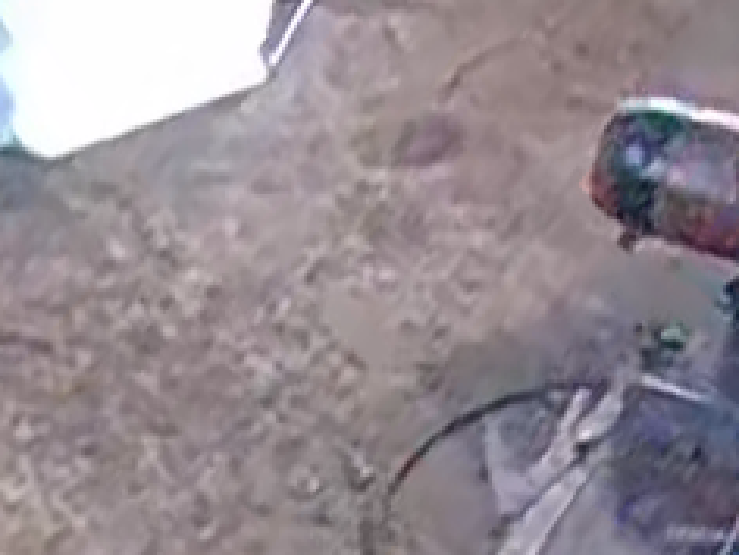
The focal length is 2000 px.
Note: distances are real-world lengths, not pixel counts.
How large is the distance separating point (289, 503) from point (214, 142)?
71.0cm

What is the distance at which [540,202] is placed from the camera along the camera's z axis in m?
2.293

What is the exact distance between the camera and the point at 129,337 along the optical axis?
183.4 cm

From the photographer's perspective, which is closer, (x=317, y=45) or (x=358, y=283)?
(x=358, y=283)

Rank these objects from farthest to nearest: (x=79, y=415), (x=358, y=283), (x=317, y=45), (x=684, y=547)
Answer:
(x=317, y=45)
(x=358, y=283)
(x=79, y=415)
(x=684, y=547)

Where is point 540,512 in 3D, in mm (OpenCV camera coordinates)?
(137, 188, 1600)

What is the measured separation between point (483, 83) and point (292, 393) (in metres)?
0.815

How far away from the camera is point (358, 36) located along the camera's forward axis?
2.529 m

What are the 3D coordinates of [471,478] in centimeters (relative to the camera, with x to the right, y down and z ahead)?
(8.7, 17.2, 170.8)

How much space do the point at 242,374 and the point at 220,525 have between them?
24.1 centimetres

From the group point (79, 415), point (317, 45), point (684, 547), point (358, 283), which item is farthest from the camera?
point (317, 45)

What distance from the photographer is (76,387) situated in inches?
68.55

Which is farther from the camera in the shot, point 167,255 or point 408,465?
point 167,255

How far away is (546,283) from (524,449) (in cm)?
34.7

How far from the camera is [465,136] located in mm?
2384

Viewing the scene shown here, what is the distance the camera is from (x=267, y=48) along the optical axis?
237.4 cm

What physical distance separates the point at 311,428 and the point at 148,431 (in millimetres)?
139

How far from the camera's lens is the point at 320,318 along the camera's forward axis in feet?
6.172

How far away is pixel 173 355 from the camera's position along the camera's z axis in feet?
5.965

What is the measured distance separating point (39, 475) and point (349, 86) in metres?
0.917

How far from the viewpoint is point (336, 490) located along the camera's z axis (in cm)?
163.5

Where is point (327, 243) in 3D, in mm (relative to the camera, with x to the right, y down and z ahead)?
(-42, -34, 1996)
